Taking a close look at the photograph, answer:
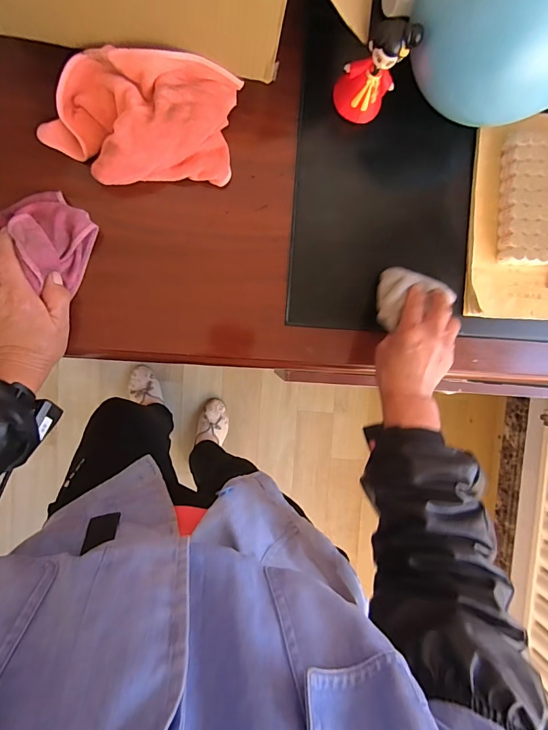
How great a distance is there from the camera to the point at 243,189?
1.478 ft

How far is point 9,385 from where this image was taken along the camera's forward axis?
374 millimetres

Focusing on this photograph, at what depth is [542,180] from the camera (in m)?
0.47

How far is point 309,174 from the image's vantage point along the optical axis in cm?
45.8

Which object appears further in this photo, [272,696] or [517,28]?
[517,28]

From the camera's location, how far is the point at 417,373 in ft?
1.35

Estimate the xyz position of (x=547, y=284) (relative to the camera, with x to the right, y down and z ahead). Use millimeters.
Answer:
(362, -106, 509)

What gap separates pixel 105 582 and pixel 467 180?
570 millimetres

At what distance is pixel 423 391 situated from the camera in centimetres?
41.9

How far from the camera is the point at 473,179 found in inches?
19.28

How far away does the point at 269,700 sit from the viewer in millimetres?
180

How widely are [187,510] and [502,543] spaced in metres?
1.44

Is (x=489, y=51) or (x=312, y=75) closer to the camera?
(x=489, y=51)

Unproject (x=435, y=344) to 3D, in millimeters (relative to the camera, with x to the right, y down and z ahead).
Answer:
(173, -22, 411)

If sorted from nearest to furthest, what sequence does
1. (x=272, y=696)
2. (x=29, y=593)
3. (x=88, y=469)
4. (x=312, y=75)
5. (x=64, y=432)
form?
(x=272, y=696) → (x=29, y=593) → (x=312, y=75) → (x=88, y=469) → (x=64, y=432)

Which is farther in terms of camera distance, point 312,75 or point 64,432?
point 64,432

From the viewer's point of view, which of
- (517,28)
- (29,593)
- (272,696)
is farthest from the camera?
(517,28)

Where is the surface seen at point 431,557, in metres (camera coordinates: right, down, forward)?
(0.139, 0.169, 0.337)

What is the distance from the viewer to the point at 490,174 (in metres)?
0.49

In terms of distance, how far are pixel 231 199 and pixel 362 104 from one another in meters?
0.18

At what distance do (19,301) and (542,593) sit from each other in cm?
151.8

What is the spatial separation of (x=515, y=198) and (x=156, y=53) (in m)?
0.43

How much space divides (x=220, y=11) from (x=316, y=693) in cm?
52.6
